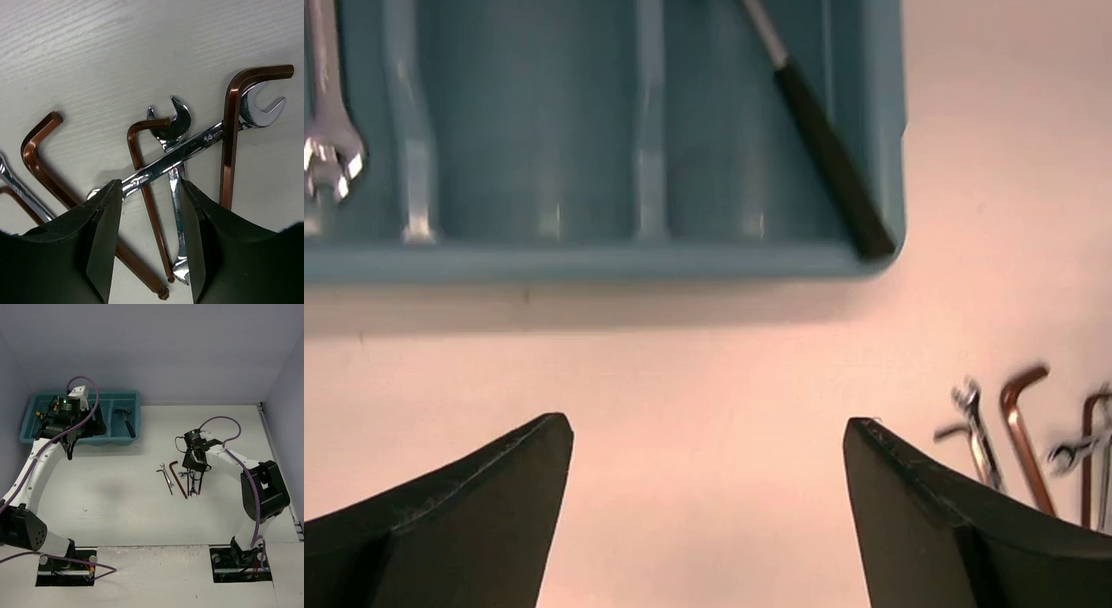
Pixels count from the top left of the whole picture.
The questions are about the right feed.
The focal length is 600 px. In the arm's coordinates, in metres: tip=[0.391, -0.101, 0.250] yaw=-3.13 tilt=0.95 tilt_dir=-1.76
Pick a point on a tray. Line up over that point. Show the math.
Tray: at (552, 262)
Where the gripper would land: (619, 402)
Error right in the picture: about -0.041 m
Error up in the picture: about 0.068 m
Picture right, in the arm's axes = (cos(yaw), sin(yaw)) = (cos(-3.13), sin(-3.13)) = (-1.000, -0.012)
Picture up, in the arm's axes = (-sin(yaw), cos(yaw)) = (0.012, -1.000)
Move = error right * picture right + error up * picture up = -0.041 * (-1.000, -0.012) + 0.068 * (0.012, -1.000) = (0.042, -0.068) m
Goal = tip + move = (0.391, -0.101) + (0.042, -0.068) = (0.433, -0.169) m
Distance to move = sqrt(0.042^2 + (-0.068)^2) = 0.080 m
Already lined up (within 0.02 m)? 0.080 >= 0.02, so no
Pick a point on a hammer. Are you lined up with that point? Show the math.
Hammer: at (821, 142)
Where the gripper would land: (619, 402)
Error right in the picture: about 0.095 m
Error up in the picture: about 0.140 m
Picture right, in the arm's axes = (cos(yaw), sin(yaw)) = (cos(-3.13), sin(-3.13)) = (-1.000, -0.012)
Picture up, in the arm's axes = (-sin(yaw), cos(yaw)) = (0.012, -1.000)
Move = error right * picture right + error up * picture up = 0.095 * (-1.000, -0.012) + 0.140 * (0.012, -1.000) = (-0.093, -0.141) m
Goal = tip + move = (0.391, -0.101) + (-0.093, -0.141) = (0.298, -0.242) m
Distance to move = sqrt((-0.093)^2 + (-0.141)^2) = 0.169 m
Lined up (within 0.02 m)? 0.169 >= 0.02, so no
